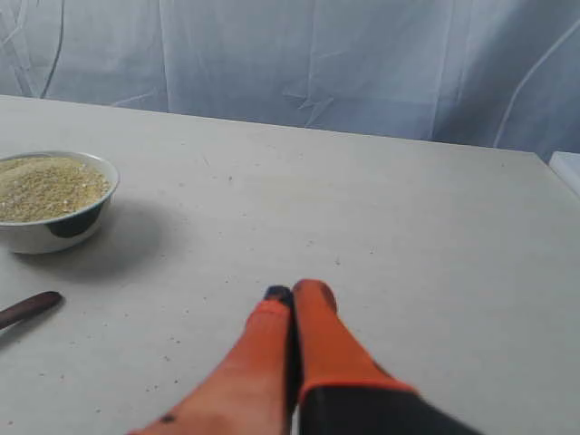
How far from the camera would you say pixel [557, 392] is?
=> 338 millimeters
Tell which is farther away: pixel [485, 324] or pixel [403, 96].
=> Pixel [403, 96]
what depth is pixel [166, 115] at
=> 644 millimeters
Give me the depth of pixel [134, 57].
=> 712 millimeters
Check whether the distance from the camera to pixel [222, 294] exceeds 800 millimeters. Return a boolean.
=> False
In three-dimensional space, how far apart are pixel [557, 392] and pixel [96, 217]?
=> 386 millimeters
